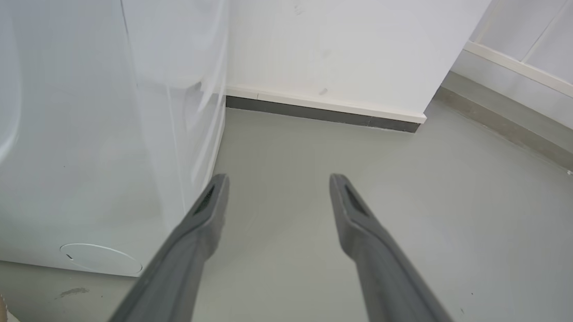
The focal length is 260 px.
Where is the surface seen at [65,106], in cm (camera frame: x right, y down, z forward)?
(-16.6, -4.2, 18.2)

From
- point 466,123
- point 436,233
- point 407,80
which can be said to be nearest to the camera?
point 436,233

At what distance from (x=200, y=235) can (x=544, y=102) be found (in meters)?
1.641

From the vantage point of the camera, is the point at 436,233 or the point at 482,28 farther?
the point at 482,28

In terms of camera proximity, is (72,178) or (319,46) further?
(319,46)

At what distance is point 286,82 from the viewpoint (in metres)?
0.825

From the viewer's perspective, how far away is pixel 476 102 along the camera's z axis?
1.128 meters

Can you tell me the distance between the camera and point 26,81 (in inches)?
6.55

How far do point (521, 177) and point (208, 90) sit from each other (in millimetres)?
1041

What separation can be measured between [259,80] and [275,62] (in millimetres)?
78

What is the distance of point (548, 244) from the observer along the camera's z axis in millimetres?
669

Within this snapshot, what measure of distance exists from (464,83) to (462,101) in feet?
0.599

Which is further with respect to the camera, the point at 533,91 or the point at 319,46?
the point at 533,91

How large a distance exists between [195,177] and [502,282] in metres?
0.694

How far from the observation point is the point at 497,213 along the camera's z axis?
72.0 cm

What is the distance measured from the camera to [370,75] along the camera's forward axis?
0.807 metres

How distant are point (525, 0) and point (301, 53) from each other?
1082 millimetres

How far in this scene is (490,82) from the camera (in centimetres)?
127.4

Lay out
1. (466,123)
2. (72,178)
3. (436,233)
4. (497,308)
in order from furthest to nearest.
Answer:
(466,123), (436,233), (497,308), (72,178)

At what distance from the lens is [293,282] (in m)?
0.483

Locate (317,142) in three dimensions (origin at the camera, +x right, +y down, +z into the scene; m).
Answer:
(0.097, -0.058, 0.815)

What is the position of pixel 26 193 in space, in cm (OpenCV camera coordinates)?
(-27.9, 3.5, 25.2)

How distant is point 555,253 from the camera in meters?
0.649
